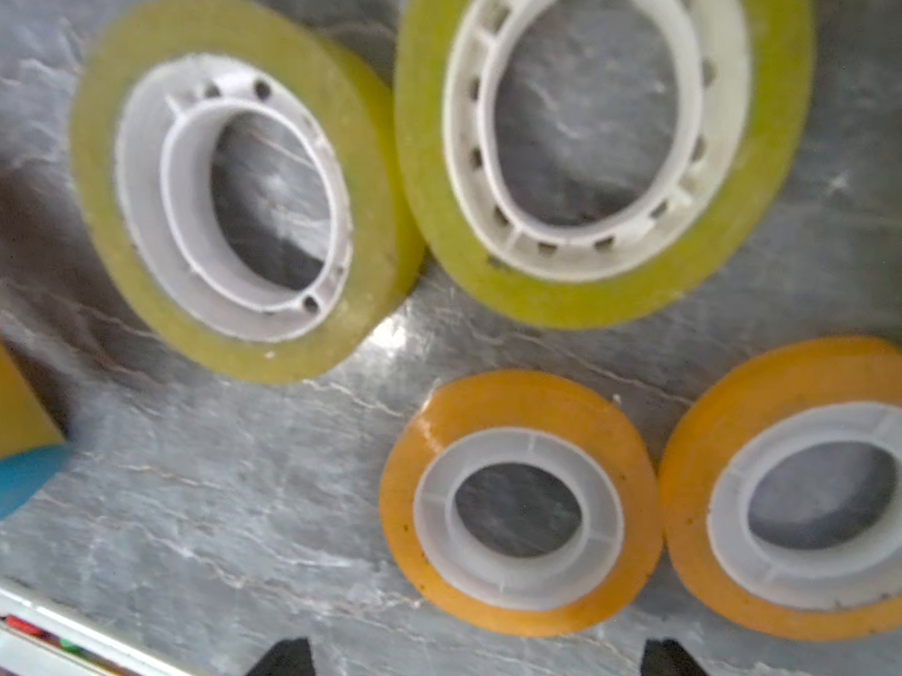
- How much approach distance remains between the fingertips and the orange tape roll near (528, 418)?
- 13 millimetres
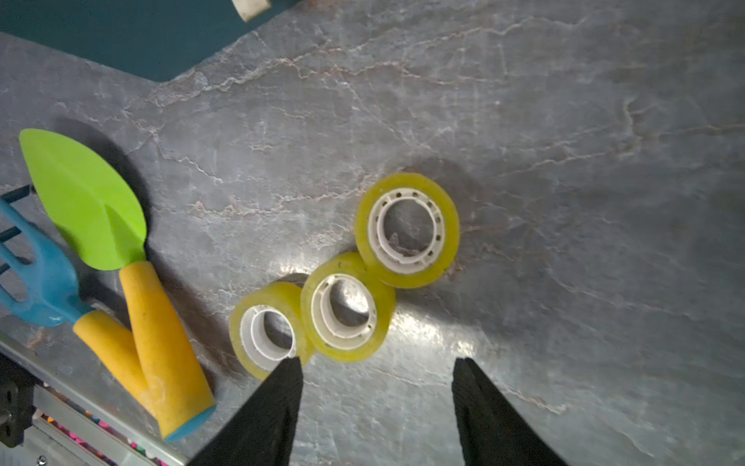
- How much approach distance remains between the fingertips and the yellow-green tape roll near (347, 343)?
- 31 millimetres
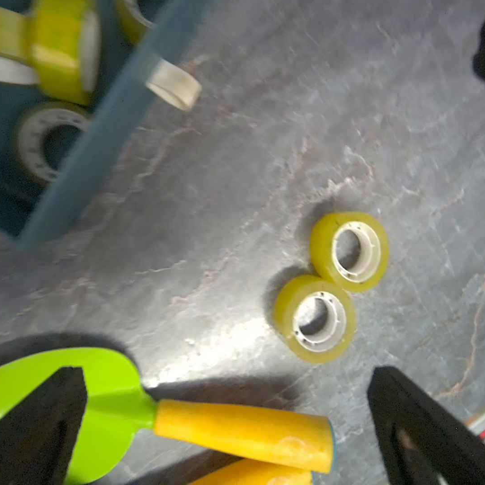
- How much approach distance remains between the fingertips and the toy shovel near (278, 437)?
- 34 millimetres
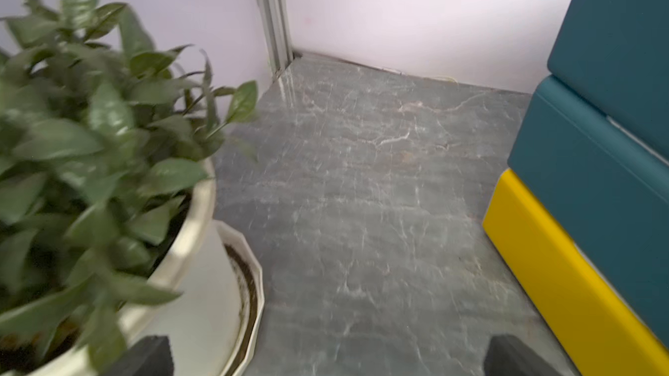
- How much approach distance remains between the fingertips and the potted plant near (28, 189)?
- 32 millimetres
